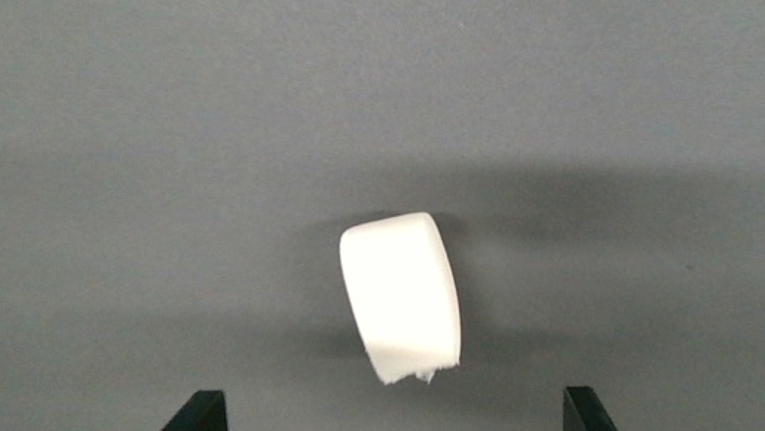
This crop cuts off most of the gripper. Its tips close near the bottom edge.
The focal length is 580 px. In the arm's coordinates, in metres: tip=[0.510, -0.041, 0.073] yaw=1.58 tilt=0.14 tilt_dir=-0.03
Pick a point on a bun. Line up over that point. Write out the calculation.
Bun: pixel (400, 295)
Spot straight below the gripper: (406, 350)
Offset right in the image ≈ -0.002 m
Offset up in the image ≈ 0.021 m
Image right, in the arm's axes = (cos(yaw), sin(yaw)) = (cos(1.58), sin(1.58)) = (-0.009, 1.000)
Image up, in the arm's axes = (-sin(yaw), cos(yaw)) = (-1.000, -0.009)
Move = offset right × image right + offset up × image up = -0.002 × (-0.009, 1.000) + 0.021 × (-1.000, -0.009) = (-0.021, -0.002) m
New position = tip + move = (0.510, -0.041) + (-0.021, -0.002) = (0.489, -0.043) m
Length of the move = √((-0.021)² + (-0.002)²) = 0.021 m
Lined up before moving (within 0.02 m)? 0.021 ≥ 0.02, so no
